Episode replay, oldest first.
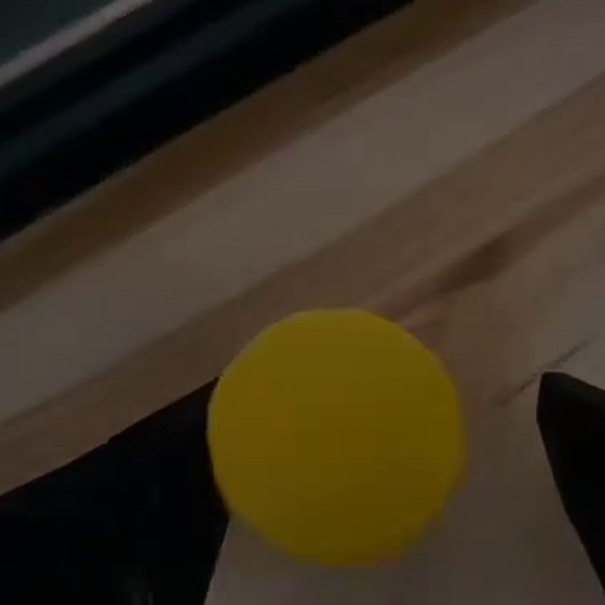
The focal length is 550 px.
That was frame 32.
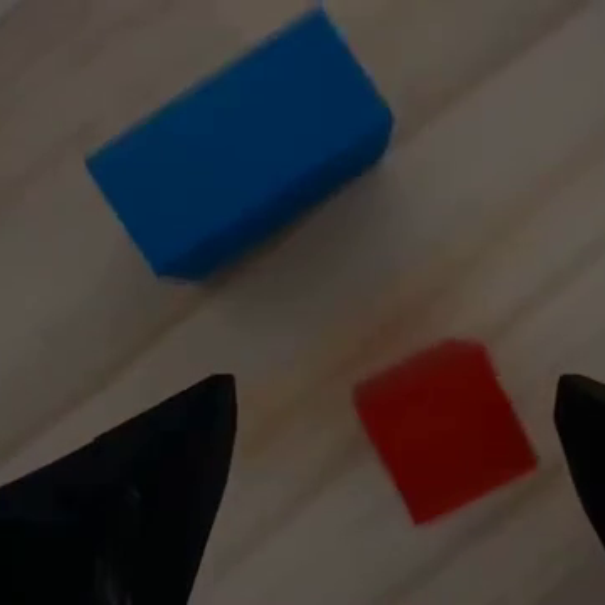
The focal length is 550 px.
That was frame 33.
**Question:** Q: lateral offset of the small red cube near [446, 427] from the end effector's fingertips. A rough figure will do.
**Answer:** Right by 0.01 m

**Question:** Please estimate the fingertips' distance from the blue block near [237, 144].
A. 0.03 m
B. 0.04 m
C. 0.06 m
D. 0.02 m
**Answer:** C

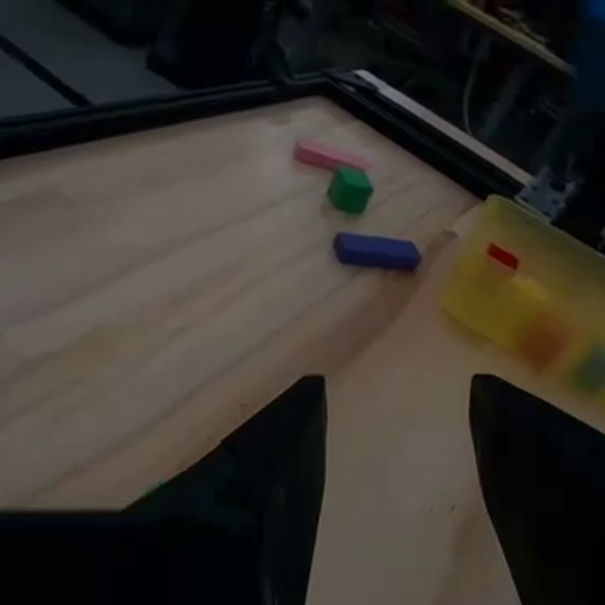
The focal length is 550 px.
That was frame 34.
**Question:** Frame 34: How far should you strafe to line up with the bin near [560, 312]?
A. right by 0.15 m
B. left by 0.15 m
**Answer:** A

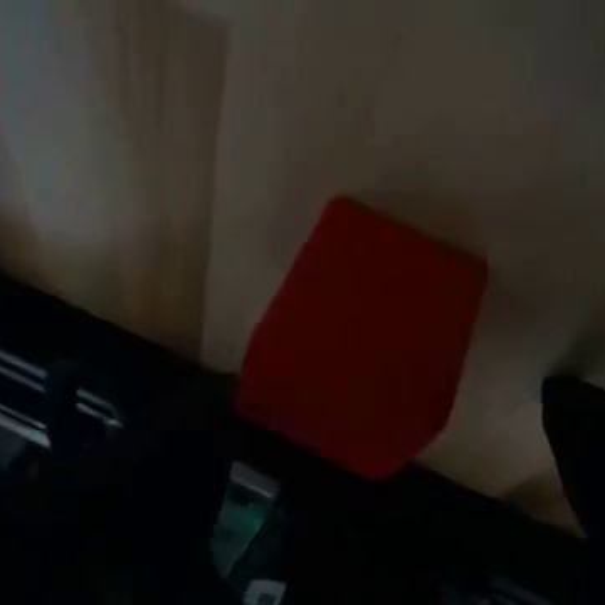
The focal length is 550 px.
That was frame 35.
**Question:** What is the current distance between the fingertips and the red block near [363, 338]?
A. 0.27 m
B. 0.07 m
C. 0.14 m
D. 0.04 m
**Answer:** D

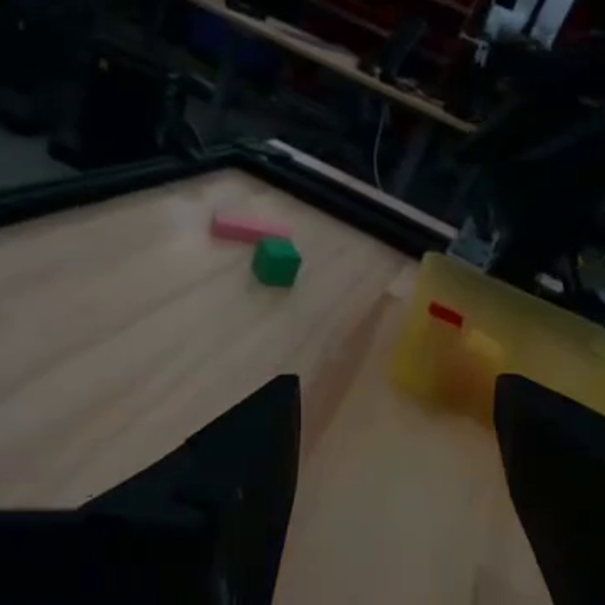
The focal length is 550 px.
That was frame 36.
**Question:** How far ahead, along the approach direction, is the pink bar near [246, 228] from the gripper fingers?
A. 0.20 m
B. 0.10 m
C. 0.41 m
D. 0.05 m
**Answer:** C

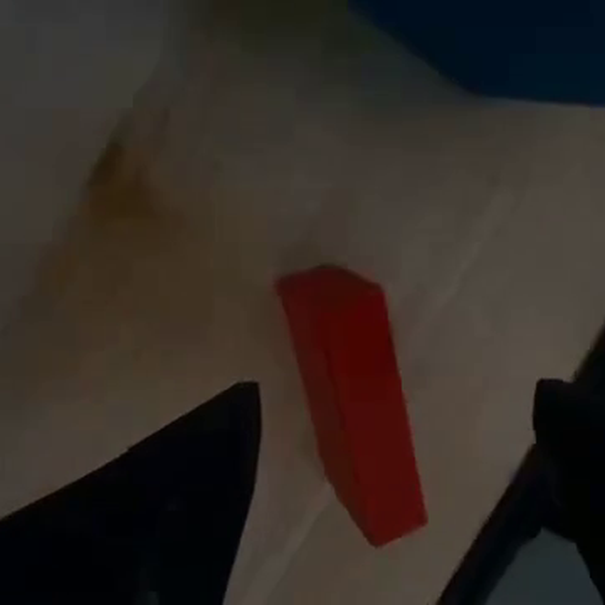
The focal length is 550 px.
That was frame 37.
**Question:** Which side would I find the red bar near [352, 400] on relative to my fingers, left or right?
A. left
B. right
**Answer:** A

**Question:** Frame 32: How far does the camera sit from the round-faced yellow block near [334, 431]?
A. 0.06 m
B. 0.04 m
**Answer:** A

